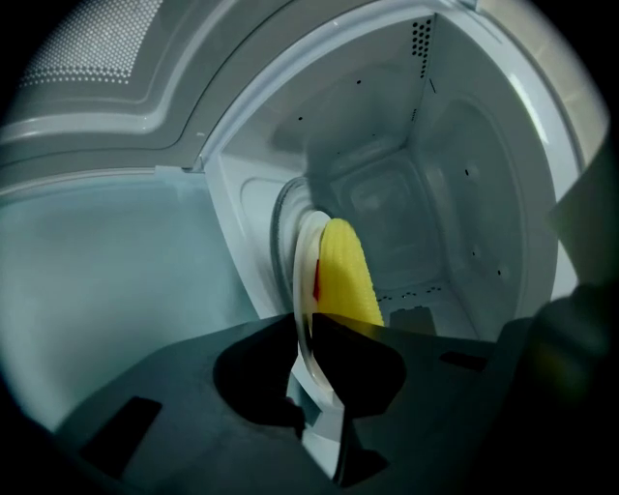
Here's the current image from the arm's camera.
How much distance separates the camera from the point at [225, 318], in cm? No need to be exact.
Maybe 11 centimeters.
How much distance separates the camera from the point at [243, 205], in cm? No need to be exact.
Maybe 11 centimeters.
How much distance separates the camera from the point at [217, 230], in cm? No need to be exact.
Maybe 13 centimeters.
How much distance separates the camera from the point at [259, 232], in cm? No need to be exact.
Maybe 11 centimeters.
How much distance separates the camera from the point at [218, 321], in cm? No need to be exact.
Maybe 10 centimeters.
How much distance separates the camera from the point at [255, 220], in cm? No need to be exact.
Maybe 11 centimeters.
